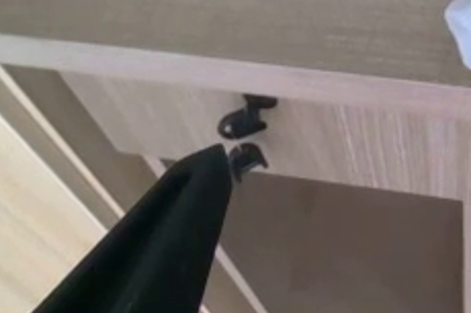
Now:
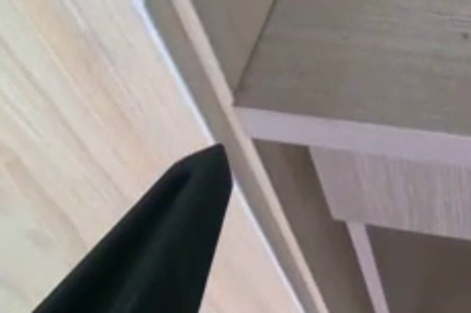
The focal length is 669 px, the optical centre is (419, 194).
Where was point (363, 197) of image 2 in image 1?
[128, 125]
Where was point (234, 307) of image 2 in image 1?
[63, 246]
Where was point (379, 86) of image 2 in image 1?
[93, 11]
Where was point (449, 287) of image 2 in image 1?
[326, 248]
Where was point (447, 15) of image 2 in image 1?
out of view
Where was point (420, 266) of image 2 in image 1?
[300, 229]
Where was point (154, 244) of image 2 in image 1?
on the gripper
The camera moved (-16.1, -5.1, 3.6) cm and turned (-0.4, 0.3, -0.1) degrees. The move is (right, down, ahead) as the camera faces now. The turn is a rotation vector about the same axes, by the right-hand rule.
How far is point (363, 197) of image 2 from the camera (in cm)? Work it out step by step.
Match in image 1: (128, 125)
Lens distortion: small
Corrected for the turn = (128, 125) rotated by (0.4, -0.3, 0.1) degrees = (124, 120)
Shift in x = 124 - 363 = -239 px
Pixels from centre = 124 - 419 = -295 px
Depth = (focal length * move right - pixels from centre * move ahead) / shift = (669 * (-16.1) - (-295) * 3.6) / (-239) = (-10770.9 - (-1062)) / (-239) = -9708.9 / (-239) = 40.6 cm
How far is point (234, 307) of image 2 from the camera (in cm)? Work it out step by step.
Match in image 1: (63, 246)
Lens distortion: small
Corrected for the turn = (63, 246) rotated by (0.4, -0.3, 0.1) degrees = (59, 241)
Shift in x = 59 - 234 = -175 px
Pixels from centre = 59 - 419 = -360 px
Depth = (focal length * move right - pixels from centre * move ahead) / shift = (669 * (-16.1) - (-360) * 3.6) / (-175) = (-10770.9 - (-1296)) / (-175) = -9474.9 / (-175) = 54.1 cm
